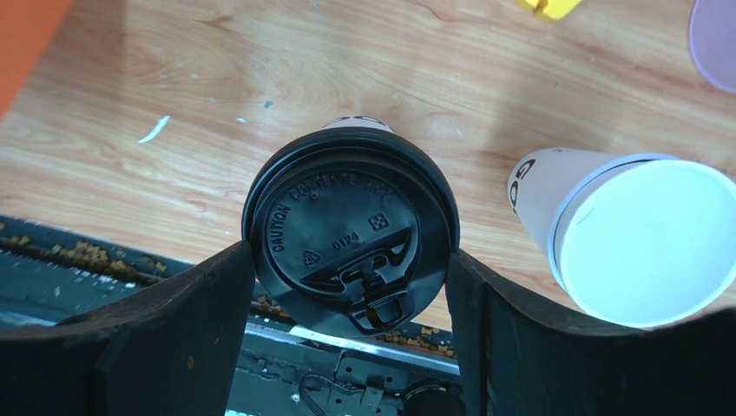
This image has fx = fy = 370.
object width the black-lidded coffee cup seen at 351,223: 81 mm
